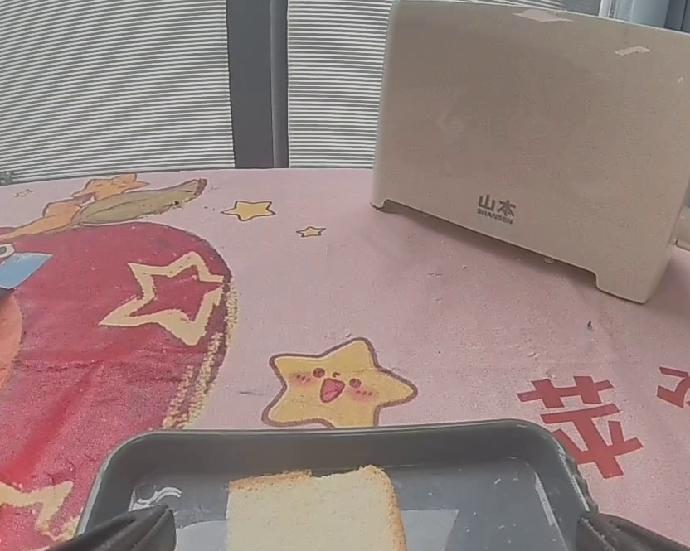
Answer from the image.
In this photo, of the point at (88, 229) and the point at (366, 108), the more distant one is the point at (366, 108).
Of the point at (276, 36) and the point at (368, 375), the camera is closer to the point at (368, 375).
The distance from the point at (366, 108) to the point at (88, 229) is 20.3 inches.
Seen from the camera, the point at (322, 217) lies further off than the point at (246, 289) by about 3.5 inches.
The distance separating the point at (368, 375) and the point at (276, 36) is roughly 24.8 inches.
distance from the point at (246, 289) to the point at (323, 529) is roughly 6.1 inches
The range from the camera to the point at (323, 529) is 4.3 inches.
